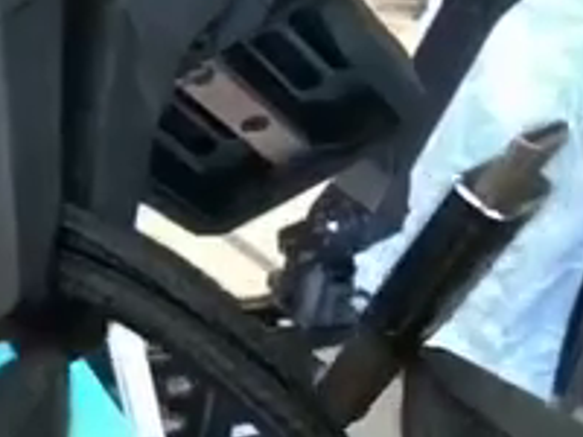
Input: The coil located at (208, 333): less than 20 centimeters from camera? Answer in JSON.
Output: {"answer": true}
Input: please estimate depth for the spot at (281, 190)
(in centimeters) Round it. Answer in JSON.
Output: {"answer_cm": 21}
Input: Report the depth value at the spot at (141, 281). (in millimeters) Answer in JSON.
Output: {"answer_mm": 113}
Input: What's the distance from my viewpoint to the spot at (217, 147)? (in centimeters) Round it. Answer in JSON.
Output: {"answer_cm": 21}
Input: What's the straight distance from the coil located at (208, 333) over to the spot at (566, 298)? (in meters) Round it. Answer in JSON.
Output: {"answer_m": 2.60}
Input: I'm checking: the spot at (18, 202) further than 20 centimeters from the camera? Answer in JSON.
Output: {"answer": false}
